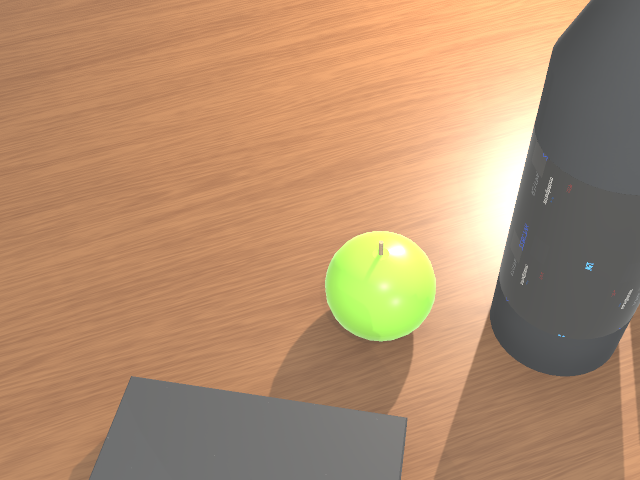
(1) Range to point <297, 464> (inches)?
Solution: About 13.4 inches from the camera.
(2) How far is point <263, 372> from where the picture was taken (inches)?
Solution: Around 16.1 inches.
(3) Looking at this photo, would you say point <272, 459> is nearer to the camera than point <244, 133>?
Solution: yes
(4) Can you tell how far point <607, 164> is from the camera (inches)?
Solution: About 10.8 inches.
